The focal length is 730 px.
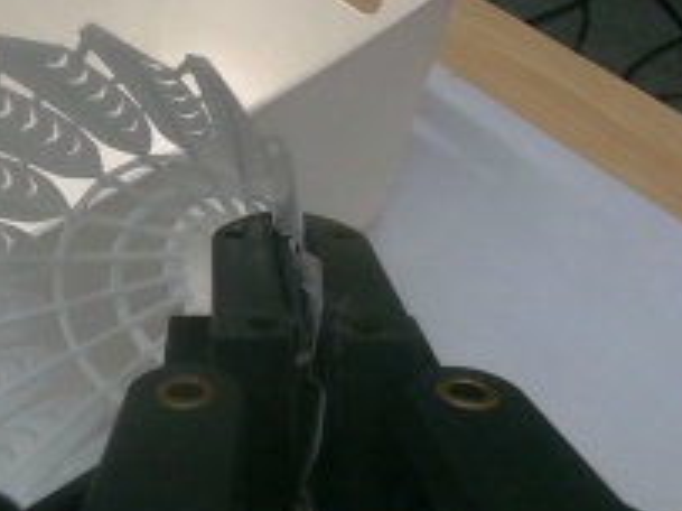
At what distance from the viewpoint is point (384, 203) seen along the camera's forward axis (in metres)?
0.348

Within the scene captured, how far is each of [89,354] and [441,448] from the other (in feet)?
0.354

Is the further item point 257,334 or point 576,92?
point 576,92

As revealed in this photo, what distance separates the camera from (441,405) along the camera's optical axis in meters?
0.073

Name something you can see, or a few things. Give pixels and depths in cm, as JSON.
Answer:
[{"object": "white plastic shuttlecock", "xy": [41, 277], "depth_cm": 15.3}]

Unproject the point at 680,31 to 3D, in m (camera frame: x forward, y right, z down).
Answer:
(1.543, 0.647, -0.437)

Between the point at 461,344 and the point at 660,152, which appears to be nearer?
the point at 461,344

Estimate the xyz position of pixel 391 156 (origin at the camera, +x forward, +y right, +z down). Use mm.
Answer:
(311, 19, -41)

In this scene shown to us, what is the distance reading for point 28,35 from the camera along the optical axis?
1.113ft

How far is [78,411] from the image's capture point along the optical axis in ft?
0.490

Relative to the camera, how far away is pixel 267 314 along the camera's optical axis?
0.277 ft

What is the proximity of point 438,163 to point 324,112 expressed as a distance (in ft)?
0.577

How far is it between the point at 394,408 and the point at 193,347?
1.06 inches

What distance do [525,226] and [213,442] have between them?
1.096 feet

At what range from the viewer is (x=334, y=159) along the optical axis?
0.872 ft

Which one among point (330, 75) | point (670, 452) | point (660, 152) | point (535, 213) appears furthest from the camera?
point (660, 152)

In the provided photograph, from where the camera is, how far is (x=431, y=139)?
41.0 cm

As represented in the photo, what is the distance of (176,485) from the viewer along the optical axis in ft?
0.193
